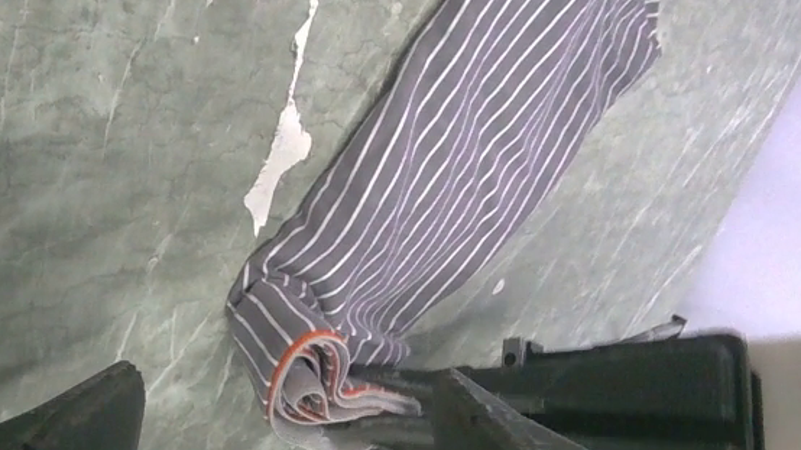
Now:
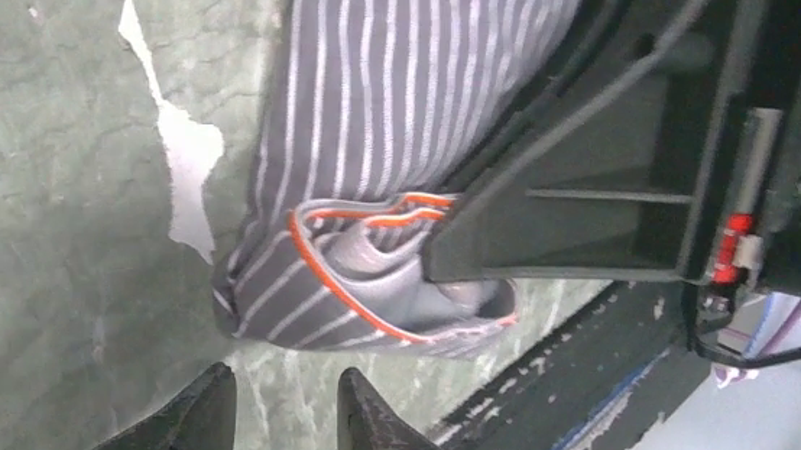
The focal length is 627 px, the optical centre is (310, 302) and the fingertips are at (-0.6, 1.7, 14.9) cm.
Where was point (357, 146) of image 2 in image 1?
[388, 201]
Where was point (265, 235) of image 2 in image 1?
[303, 246]
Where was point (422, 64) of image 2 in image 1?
[447, 167]
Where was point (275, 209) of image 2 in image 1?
[320, 226]
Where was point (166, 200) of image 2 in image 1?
[257, 171]
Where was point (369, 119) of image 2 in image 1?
[404, 185]
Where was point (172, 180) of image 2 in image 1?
[268, 158]
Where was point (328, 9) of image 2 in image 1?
[415, 97]
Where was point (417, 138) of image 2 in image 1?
[422, 216]
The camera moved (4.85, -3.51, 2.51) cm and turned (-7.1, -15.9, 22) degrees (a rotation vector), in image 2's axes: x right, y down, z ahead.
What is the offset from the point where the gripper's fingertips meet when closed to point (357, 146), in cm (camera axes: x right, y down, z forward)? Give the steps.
Same point in image 1: (388, 201)
Lens distortion: small
With the camera's turn undone = (388, 201) rotated by (7.1, 15.9, -22) degrees = (512, 51)
Parallax in x = 512 − 357 = 155 px
Pixels from centre = 512 − 310 = 202 px
Depth = (focal length × move right − pixels from centre × move ahead) / parallax = (627 × 4.85 − 202 × 2.51) / 155 = (3040.95 − 507.02) / 155 = 2533.93 / 155 = 16.3 cm
Right of the camera = (x − centre x) × depth / focal length = (357 − 310) × 16.3 / 627 = 1.2 cm
Down from the camera = (y − centre y) × depth / focal length = (146 − 302) × 16.3 / 627 = -4.1 cm
From the fingertips = (right, down, depth) − fingertips = (1.2, -4.1, 16.3) − (-0.6, 1.7, 14.9) = (1.8, -5.8, 1.4) cm
Would closing now pinch that exact spot? no
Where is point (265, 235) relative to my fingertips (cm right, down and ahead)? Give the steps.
Same point in image 1: (303, 246)
Lens distortion: small
With the camera's turn undone = (303, 246) rotated by (7.1, 15.9, -22) degrees = (441, 138)
Parallax in x = 441 − 265 = 176 px
Pixels from centre = 441 − 310 = 131 px
Depth = (focal length × move right − pixels from centre × move ahead) / parallax = (627 × 4.85 − 131 × 2.51) / 176 = (3040.95 − 328.81) / 176 = 2712.14 / 176 = 15.4 cm
Right of the camera = (x − centre x) × depth / focal length = (265 − 310) × 15.4 / 627 = -1.1 cm
Down from the camera = (y − centre y) × depth / focal length = (235 − 302) × 15.4 / 627 = -1.6 cm
From the fingertips = (right, down, depth) − fingertips = (-1.1, -1.6, 15.4) − (-0.6, 1.7, 14.9) = (-0.5, -3.3, 0.5) cm
Would closing now pinch that exact spot? no
